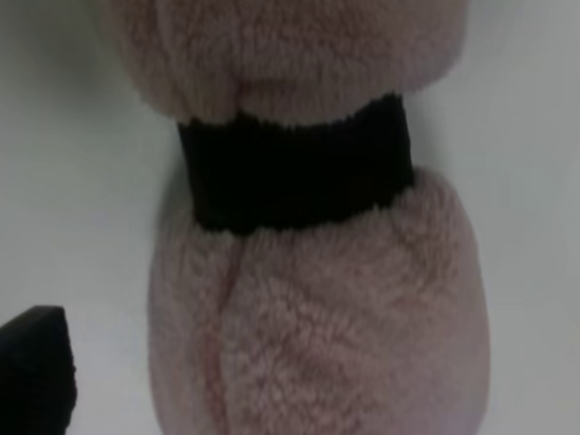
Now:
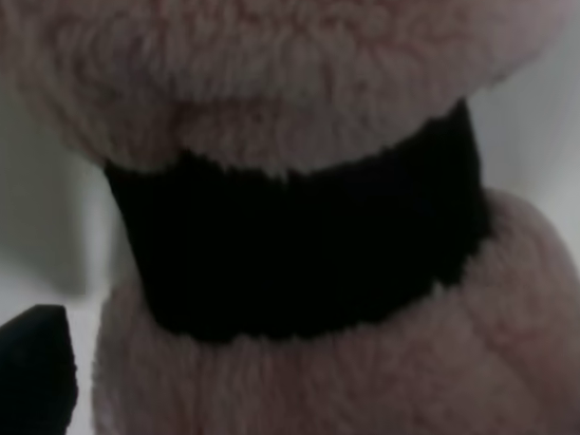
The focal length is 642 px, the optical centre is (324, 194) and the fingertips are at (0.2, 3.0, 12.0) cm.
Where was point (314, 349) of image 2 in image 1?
[302, 233]
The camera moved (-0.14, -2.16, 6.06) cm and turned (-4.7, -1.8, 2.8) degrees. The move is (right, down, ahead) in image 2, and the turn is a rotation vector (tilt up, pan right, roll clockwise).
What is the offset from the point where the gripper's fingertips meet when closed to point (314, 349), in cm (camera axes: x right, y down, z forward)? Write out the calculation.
In image 1: (302, 233)
Lens distortion: small
Corrected for the turn = (302, 233) rotated by (4.7, 1.8, -2.8) degrees = (323, 181)
Disparity in y = 181 - 349 = -168 px
Pixels from centre = 181 - 194 = -13 px
Depth = (focal length × move down - pixels from centre × move ahead) / disparity = (642 × (-2.16) - (-13) × 6.06) / (-168) = (-1386.72 - (-78.78)) / (-168) = -1307.94 / (-168) = 7.8 cm
Right of the camera = (x - centre x) × depth / focal length = (314 - 324) × 7.8 / 642 = -0.1 cm
Down from the camera = (y - centre y) × depth / focal length = (349 - 194) × 7.8 / 642 = 1.9 cm
Offset = (right, down, depth) - fingertips = (-0.1, 1.9, 7.8) - (0.2, 3.0, 12.0) = (-0.3, -1.1, -4.2) cm
If I closed now, would that point be between the fingertips? no
